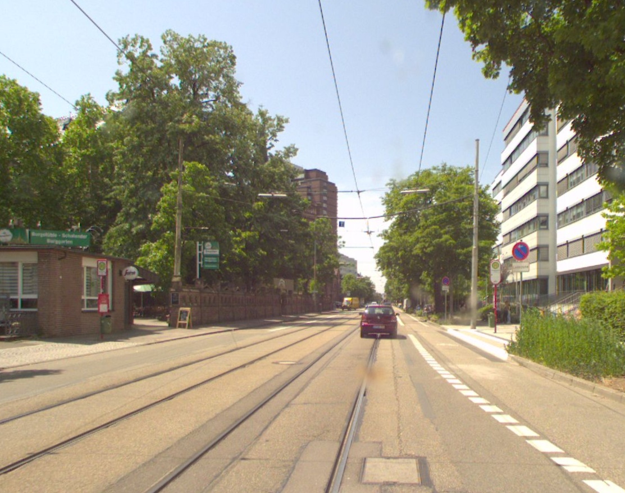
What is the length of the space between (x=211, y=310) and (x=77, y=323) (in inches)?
531

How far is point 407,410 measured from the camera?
733 centimetres

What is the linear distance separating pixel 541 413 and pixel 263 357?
355 inches

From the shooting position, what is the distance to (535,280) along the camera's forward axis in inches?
2085

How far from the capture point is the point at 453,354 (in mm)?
15902

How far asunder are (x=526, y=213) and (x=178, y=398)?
54565mm

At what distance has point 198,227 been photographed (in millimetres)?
37678

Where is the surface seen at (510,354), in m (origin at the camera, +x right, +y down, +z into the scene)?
(5.80, 3.11, 15.14)

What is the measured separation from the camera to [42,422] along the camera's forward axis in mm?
7104

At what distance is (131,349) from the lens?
18.3 meters

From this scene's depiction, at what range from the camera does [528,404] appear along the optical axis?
7896mm

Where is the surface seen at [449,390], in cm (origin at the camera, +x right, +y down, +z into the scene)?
(240, 246, 907)

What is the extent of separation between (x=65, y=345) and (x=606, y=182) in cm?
1769

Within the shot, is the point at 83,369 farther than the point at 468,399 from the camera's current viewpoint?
Yes

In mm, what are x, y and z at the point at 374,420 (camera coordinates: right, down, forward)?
(822, 2235, 6808)

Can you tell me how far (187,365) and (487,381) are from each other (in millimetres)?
7194

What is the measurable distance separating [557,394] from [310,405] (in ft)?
14.4

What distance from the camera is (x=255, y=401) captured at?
8.37 meters

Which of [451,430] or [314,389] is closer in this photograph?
[451,430]

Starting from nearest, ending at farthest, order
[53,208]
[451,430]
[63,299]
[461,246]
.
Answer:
[451,430] → [63,299] → [461,246] → [53,208]

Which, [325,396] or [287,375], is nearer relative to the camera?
[325,396]

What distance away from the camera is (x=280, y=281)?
73.2 metres

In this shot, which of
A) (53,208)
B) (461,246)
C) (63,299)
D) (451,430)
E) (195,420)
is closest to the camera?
(451,430)
